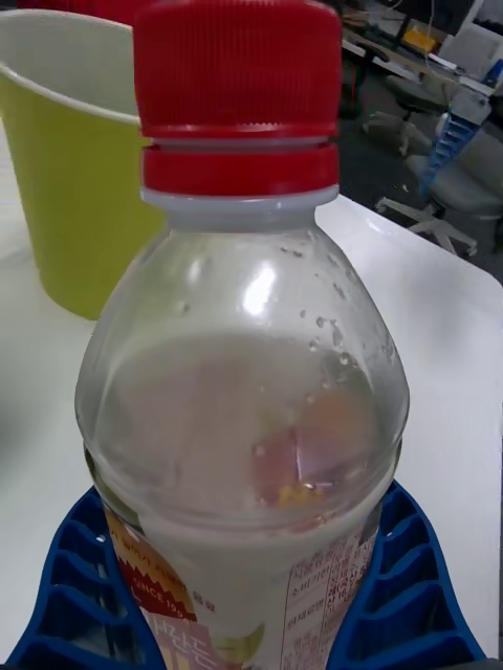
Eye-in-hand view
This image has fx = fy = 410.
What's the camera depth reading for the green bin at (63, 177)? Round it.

0.3 meters

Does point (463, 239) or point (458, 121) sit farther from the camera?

point (463, 239)

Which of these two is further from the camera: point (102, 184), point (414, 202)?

point (414, 202)

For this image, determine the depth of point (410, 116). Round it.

3.8 meters

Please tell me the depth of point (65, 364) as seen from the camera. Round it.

0.4 meters

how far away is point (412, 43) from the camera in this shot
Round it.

3.1 meters

